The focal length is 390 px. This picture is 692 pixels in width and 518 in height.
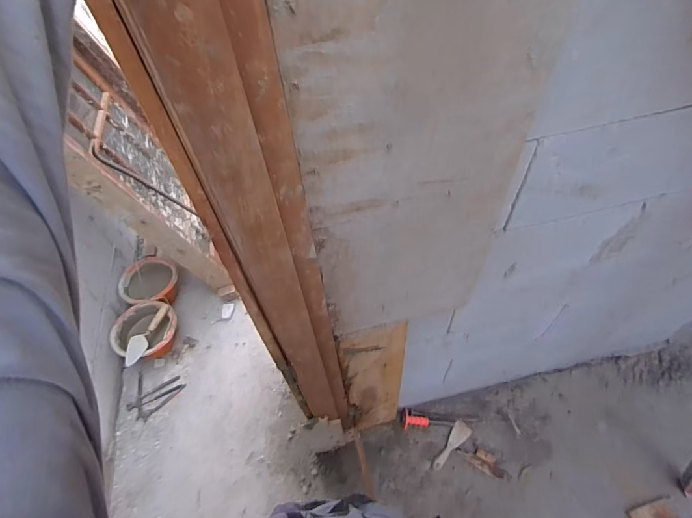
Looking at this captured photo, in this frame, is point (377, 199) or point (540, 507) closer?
point (377, 199)

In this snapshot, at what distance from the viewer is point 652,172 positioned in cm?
63.0

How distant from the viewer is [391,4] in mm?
363

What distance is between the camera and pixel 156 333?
158.7 centimetres

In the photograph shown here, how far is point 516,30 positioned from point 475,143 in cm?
13.9

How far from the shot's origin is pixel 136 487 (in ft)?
4.55

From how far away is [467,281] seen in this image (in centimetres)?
80.2

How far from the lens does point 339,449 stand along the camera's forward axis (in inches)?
55.92

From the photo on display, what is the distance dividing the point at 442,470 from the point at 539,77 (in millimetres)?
1373

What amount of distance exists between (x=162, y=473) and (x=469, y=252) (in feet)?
4.60

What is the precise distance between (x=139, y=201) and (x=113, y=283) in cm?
56.1

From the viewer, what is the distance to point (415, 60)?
413 mm

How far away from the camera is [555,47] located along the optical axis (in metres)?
0.43

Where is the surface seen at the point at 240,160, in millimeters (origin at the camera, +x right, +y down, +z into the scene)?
(-111, -104, 408)

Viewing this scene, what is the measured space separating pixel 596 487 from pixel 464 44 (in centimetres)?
158.5

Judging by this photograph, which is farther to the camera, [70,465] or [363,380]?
[363,380]

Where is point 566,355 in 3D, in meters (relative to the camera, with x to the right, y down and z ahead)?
(0.862, 0.380, 1.527)

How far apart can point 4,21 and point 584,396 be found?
186.1 centimetres

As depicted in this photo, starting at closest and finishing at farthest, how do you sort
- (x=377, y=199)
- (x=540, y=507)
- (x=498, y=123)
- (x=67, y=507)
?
(x=67, y=507), (x=498, y=123), (x=377, y=199), (x=540, y=507)

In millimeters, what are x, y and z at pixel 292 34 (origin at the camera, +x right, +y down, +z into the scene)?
(-50, -210, 363)

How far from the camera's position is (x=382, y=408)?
1.33 metres

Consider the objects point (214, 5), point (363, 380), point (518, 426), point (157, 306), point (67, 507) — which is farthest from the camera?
point (157, 306)

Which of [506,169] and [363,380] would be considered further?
[363,380]
